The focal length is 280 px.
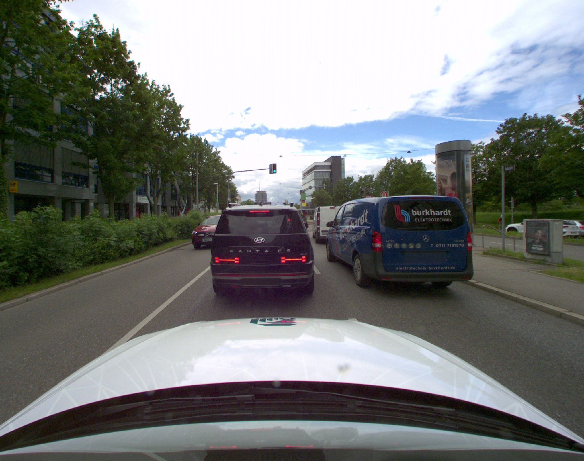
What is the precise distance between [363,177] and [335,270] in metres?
56.3

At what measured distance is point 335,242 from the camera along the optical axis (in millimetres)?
8129

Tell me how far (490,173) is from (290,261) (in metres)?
41.5

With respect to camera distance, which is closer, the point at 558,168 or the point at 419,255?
the point at 419,255

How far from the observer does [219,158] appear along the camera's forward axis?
46.1 meters

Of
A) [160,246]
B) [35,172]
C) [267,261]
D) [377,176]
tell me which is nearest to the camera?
[267,261]

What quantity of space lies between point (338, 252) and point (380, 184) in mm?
61379

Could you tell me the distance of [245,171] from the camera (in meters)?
27.7

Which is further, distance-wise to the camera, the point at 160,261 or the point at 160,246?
the point at 160,246

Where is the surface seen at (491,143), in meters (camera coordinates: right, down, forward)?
(23.17, -10.21, 34.18)

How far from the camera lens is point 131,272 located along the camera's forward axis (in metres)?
7.80

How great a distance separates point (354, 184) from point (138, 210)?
47.3 m

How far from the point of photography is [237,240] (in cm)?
434

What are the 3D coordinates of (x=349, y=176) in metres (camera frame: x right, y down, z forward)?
(13.49, -12.76, 67.32)

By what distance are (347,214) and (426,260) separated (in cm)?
230

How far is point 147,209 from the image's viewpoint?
109 feet

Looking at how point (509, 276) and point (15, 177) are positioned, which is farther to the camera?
point (15, 177)

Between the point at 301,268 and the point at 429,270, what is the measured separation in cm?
237

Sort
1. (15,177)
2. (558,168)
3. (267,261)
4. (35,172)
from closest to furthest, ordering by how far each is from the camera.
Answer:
(267,261) < (15,177) < (35,172) < (558,168)

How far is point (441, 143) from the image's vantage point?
13637 mm

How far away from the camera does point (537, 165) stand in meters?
31.9

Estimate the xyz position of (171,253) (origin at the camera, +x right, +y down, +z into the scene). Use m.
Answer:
(-5.36, 1.00, 11.96)

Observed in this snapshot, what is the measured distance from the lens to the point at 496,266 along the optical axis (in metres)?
7.64
